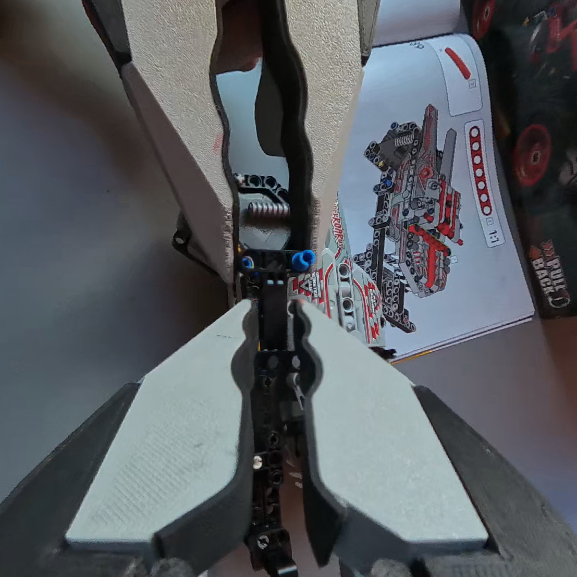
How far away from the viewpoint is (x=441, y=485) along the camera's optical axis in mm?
69

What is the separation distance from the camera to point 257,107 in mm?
184

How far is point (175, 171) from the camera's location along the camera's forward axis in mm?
126

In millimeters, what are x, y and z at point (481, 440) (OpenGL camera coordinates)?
(38, -30, -79)

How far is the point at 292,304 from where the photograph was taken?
13.4 centimetres

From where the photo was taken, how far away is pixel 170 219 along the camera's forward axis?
0.246 meters

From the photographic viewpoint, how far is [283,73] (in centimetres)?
14.0

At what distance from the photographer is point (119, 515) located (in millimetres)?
62

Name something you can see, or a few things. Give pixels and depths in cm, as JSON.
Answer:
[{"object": "black beam assembly", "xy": [271, 413], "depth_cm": 15.5}, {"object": "lego model", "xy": [325, 287], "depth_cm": 19.1}, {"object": "booklet", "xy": [427, 196], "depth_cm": 27.8}]

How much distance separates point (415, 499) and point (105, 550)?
5.0cm

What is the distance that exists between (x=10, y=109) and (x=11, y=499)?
9.50 inches

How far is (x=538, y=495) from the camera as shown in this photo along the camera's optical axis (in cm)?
6.8

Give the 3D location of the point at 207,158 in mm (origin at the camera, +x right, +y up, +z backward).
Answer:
(-23, 35, -124)
